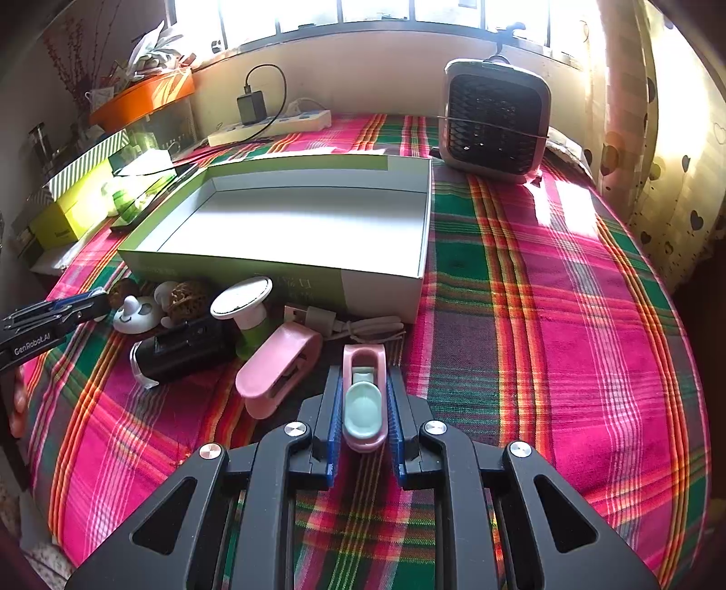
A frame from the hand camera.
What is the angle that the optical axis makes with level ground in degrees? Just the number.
49

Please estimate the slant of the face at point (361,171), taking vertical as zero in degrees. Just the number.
4

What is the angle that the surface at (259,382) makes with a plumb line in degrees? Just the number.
84

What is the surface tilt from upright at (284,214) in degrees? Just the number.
88

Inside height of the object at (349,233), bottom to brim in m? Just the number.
0.035

